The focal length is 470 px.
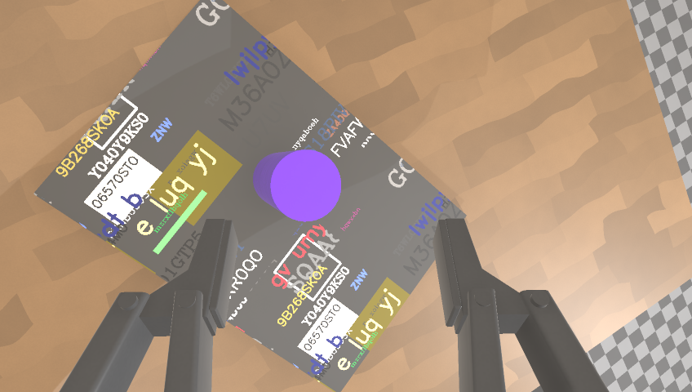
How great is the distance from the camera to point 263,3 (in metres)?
0.291

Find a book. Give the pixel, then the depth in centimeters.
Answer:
[204, 168], 27.6 centimeters

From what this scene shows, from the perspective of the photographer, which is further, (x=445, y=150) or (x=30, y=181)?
(x=445, y=150)

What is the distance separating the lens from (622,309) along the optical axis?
0.392m

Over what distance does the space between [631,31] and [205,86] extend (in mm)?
331

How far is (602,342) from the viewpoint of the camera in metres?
1.265

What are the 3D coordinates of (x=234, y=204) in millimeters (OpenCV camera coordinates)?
(-67, 5, 282)

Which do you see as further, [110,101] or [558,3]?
[558,3]

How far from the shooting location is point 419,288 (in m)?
0.336

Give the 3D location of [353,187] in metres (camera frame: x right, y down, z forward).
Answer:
(0.005, -0.006, 0.303)

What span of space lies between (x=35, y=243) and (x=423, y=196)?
0.771 ft

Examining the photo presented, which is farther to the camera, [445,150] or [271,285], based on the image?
[445,150]

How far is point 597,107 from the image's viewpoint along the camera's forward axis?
1.213ft

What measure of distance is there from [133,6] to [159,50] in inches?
1.29

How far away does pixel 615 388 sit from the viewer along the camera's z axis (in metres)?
1.290

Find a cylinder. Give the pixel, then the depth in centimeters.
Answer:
(299, 183), 21.2 centimeters

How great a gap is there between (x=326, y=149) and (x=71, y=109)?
0.147 m

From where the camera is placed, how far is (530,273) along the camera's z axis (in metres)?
0.363

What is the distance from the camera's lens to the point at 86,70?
26.6 cm
